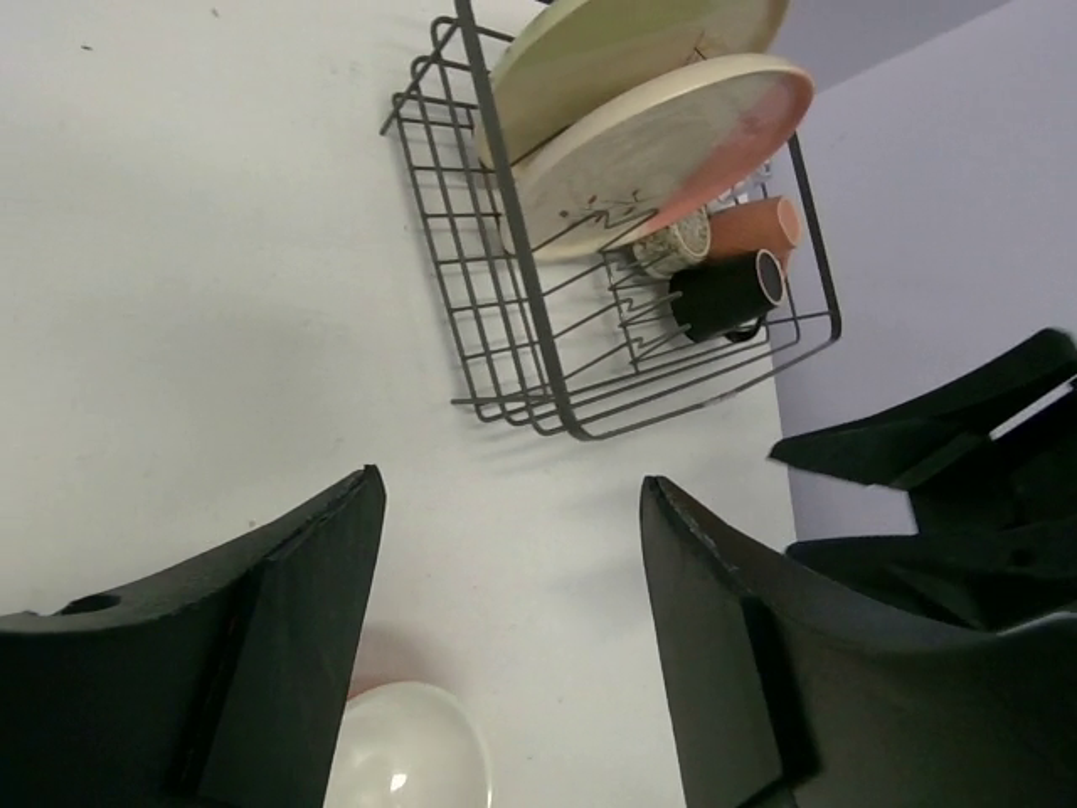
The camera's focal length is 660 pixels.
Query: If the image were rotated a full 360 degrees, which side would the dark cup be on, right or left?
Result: right
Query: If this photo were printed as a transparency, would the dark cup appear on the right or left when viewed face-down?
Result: left
